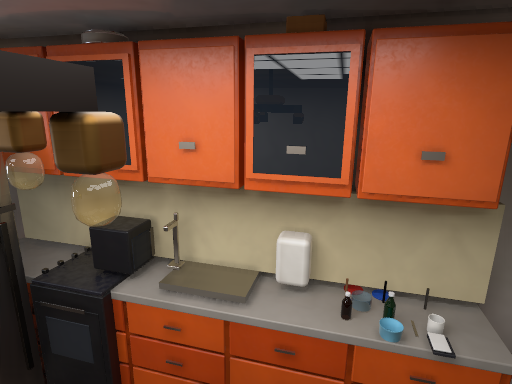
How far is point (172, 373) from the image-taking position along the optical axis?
2.122m

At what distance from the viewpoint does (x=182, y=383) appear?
2120 millimetres

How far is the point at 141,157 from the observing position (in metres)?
1.978

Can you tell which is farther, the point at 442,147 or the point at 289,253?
the point at 289,253

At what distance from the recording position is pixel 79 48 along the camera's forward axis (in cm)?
191.1

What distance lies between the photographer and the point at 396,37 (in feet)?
4.796

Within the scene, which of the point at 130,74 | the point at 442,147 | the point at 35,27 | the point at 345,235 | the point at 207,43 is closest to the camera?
the point at 442,147

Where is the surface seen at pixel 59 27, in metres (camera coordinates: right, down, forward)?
(-1.376, -1.152, 2.212)

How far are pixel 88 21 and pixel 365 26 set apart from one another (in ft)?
5.754

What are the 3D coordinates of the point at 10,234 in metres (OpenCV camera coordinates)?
(-1.586, 0.275, 2.041)

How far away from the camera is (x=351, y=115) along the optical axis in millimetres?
1569

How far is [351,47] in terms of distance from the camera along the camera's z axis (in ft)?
4.916

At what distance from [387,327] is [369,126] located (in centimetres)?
110.6

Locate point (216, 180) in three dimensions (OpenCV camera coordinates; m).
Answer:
(-0.232, -0.068, 1.855)

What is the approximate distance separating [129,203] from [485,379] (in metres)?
2.425

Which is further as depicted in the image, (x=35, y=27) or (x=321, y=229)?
(x=35, y=27)

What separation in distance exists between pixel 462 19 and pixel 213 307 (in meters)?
2.185

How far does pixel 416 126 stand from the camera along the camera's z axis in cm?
151.1

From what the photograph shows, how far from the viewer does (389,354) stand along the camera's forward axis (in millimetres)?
1673

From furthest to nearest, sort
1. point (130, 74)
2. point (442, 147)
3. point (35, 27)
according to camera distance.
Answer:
point (35, 27) > point (130, 74) > point (442, 147)

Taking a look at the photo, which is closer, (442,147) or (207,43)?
(442,147)

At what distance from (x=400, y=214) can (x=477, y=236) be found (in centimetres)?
43.2

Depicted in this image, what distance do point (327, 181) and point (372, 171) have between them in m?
0.230
